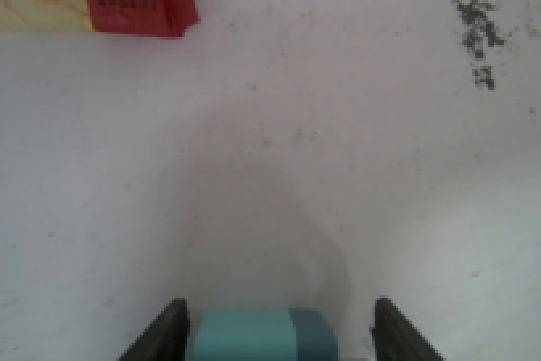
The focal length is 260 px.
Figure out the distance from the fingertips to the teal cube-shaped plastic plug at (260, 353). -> 0.018 m
